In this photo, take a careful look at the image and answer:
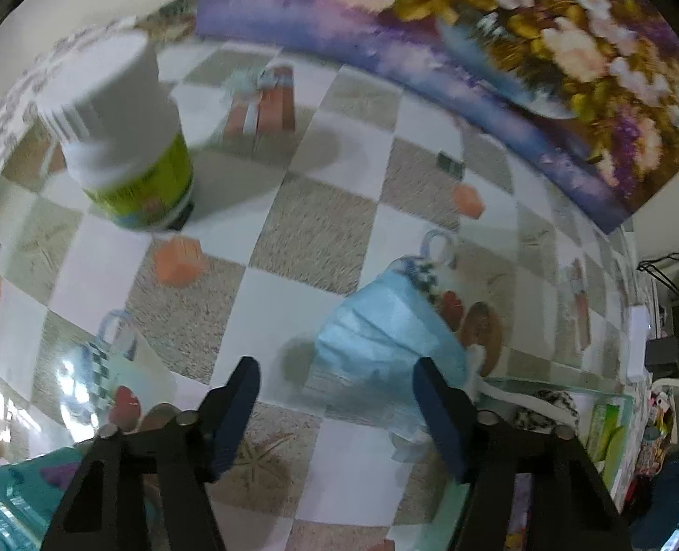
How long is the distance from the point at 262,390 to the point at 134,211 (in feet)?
0.37

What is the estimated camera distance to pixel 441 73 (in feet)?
0.69

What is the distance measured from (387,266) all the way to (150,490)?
199mm

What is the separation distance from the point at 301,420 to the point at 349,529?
3.21 inches

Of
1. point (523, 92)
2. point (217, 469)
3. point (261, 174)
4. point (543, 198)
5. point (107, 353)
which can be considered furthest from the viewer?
point (543, 198)

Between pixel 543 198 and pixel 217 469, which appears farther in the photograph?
pixel 543 198

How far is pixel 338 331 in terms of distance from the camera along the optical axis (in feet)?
0.44

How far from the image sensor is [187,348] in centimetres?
13.1

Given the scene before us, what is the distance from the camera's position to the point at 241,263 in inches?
5.92

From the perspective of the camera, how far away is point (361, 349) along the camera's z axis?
133mm

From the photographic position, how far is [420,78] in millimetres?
220

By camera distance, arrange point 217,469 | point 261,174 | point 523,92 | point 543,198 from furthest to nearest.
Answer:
point 543,198 > point 523,92 > point 261,174 > point 217,469

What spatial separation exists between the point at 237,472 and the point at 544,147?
394 mm

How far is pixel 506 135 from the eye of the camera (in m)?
0.24

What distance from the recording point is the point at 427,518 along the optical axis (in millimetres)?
132

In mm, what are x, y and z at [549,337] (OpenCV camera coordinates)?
(180, 50, 192)

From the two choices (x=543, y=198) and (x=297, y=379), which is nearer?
(x=297, y=379)

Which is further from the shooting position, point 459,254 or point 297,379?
point 459,254

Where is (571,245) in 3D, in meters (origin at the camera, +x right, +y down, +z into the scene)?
(0.254, -0.037, 0.236)

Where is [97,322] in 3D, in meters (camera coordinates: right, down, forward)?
(-0.138, 0.025, 0.118)

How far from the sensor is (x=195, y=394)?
0.12 meters

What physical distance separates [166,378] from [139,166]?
0.344 feet
